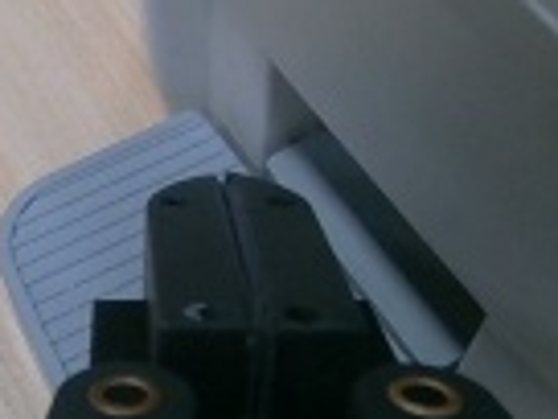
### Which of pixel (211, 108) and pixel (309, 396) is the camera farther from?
Pixel (211, 108) is further.

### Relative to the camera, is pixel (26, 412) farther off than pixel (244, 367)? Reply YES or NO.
YES

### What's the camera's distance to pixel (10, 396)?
I'd say 11.6 centimetres.

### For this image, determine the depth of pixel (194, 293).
That's 7.9 centimetres.

